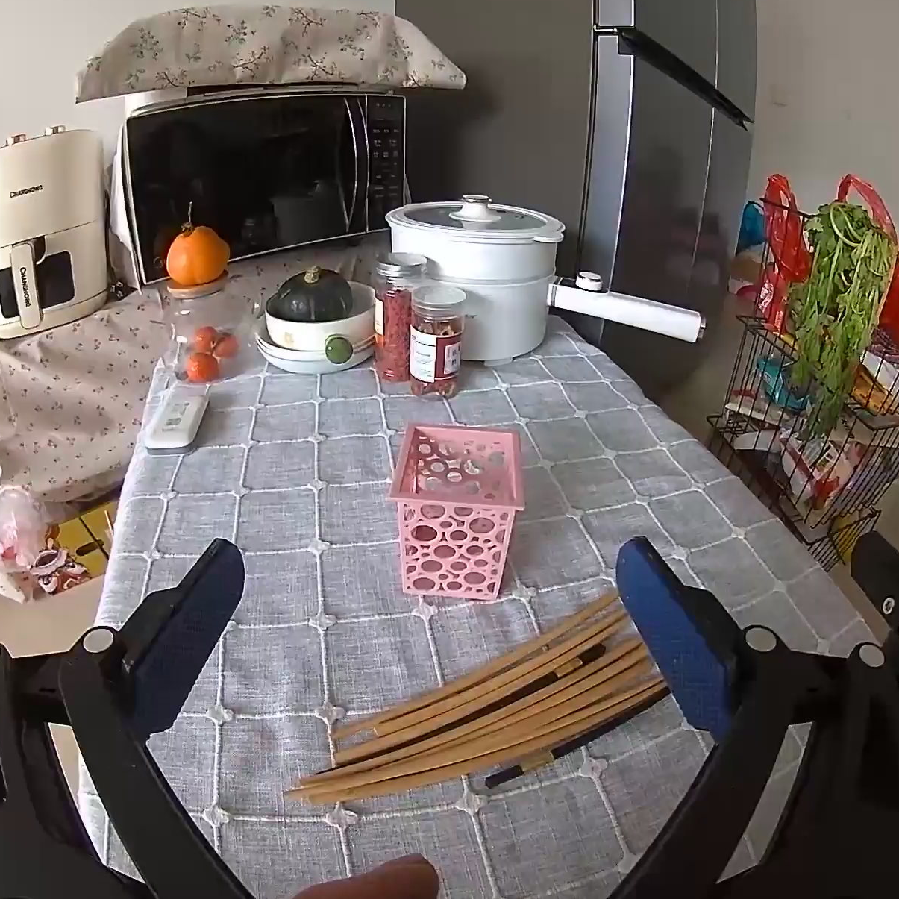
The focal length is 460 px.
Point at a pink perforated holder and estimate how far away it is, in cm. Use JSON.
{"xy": [455, 543], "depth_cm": 27.7}
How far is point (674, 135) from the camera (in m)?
0.630
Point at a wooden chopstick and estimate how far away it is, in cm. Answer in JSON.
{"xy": [604, 600], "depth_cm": 30.0}
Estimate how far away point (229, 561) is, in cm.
9.7
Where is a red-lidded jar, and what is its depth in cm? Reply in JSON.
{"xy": [401, 271], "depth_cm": 48.5}
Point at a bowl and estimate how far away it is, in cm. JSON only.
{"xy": [314, 338], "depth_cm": 52.0}
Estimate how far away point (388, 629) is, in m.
0.288
